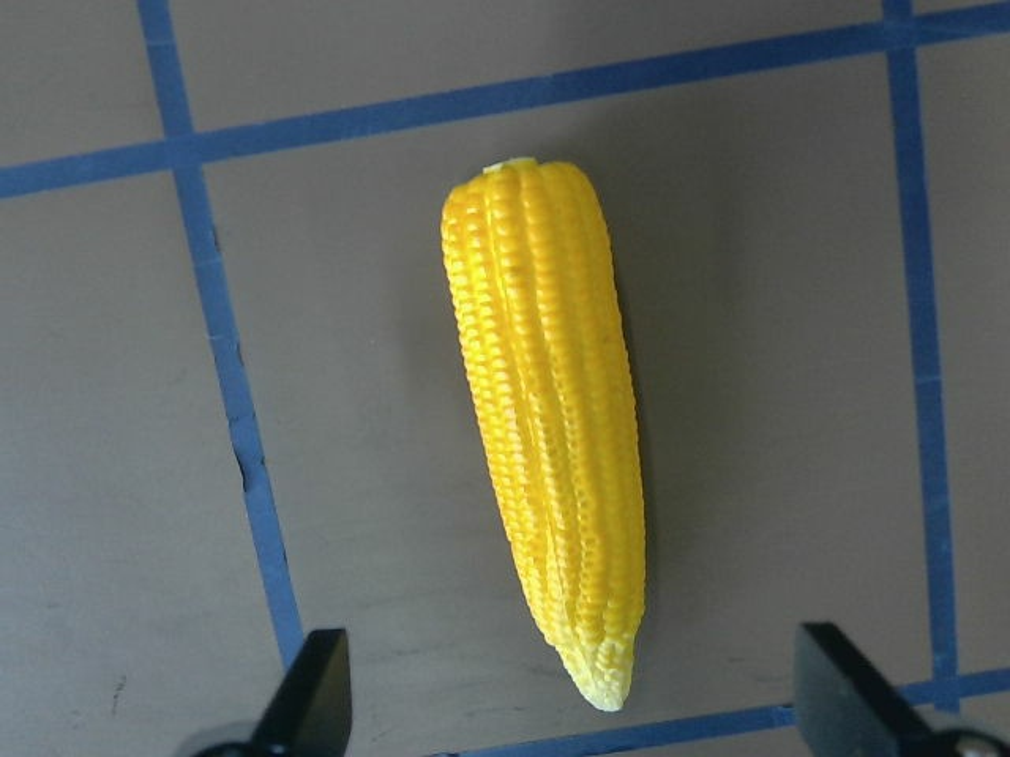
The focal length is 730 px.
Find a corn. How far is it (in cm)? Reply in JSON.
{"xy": [524, 229], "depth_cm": 19.9}
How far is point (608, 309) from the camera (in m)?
0.212
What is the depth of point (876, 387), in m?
0.255
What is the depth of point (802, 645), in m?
0.142
